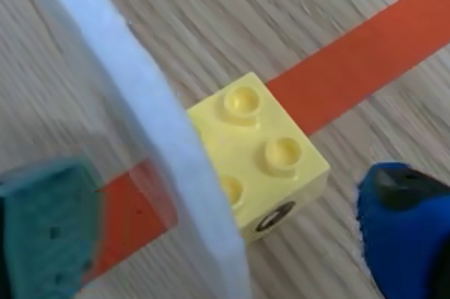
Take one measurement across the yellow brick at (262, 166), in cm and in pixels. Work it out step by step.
Actual span ≈ 3.4 cm
Edge pixels: (214, 93), (293, 212)
Span in pixels = √((293 - 214)² + (212 - 93)²) = 143 px
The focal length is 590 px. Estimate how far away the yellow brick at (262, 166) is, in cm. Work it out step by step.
Distance = focal length · actual span / span in pixels = 590 · 3.4 / 143 = 14.0 cm
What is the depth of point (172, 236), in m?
0.15
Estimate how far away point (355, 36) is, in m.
0.17
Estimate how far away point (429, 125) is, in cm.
16.0
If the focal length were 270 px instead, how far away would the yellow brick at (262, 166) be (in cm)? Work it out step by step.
Distance = focal length · actual span / span in pixels = 270 · 3.4 / 143 = 6.4 cm
